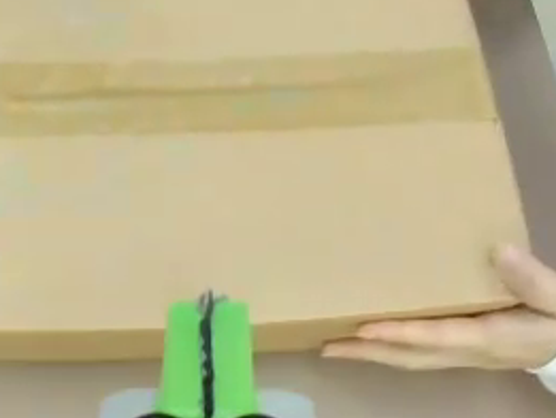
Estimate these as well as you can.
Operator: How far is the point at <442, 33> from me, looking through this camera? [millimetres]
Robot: 447 millimetres
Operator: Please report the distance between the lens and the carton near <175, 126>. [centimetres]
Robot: 40.5 centimetres
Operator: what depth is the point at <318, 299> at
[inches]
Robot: 15.2 inches
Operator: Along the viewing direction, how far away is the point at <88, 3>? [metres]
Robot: 0.423 metres
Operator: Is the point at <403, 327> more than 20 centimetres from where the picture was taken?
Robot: Yep
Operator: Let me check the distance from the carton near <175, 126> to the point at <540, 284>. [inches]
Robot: 8.4 inches
